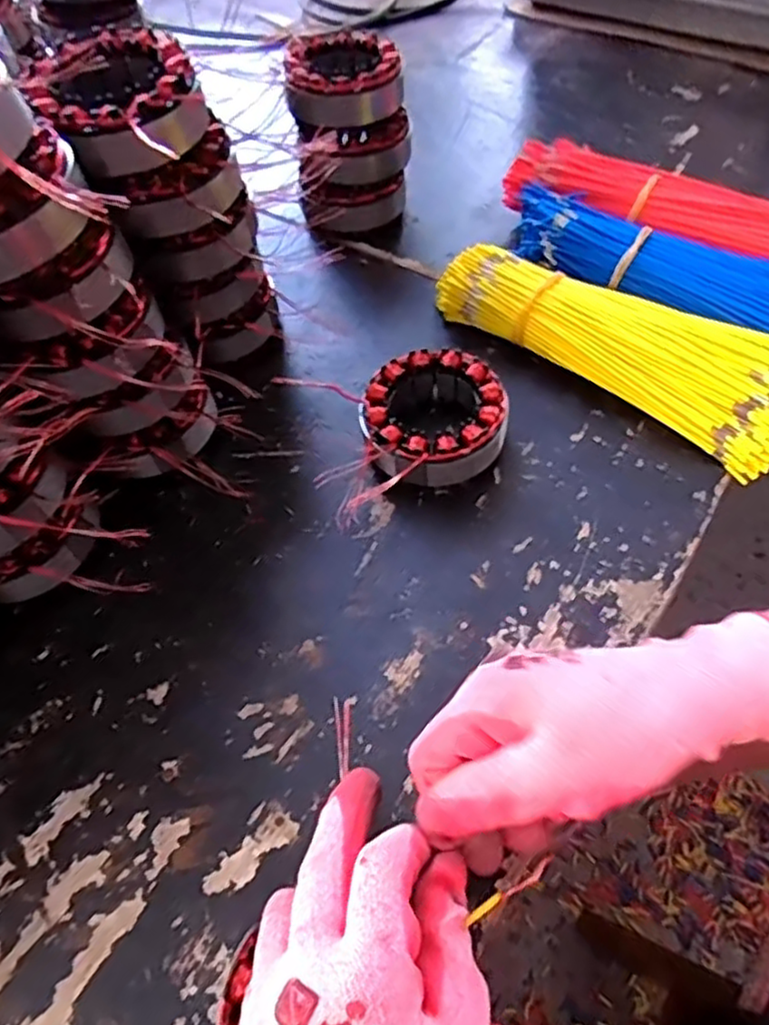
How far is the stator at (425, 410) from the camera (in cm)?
42.9
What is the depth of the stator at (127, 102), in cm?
35.6
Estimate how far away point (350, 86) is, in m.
0.485
